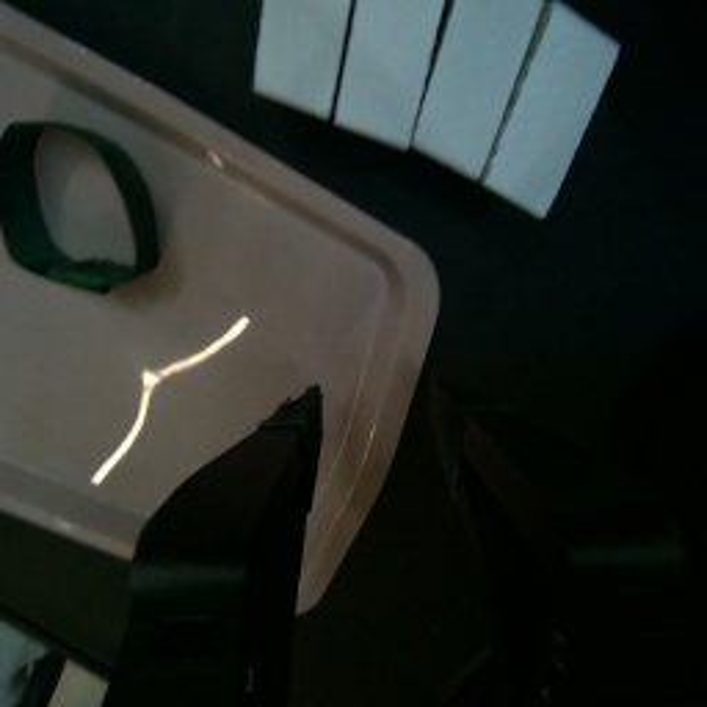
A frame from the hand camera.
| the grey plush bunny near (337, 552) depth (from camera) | not visible |
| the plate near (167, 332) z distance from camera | 0.179 meters |
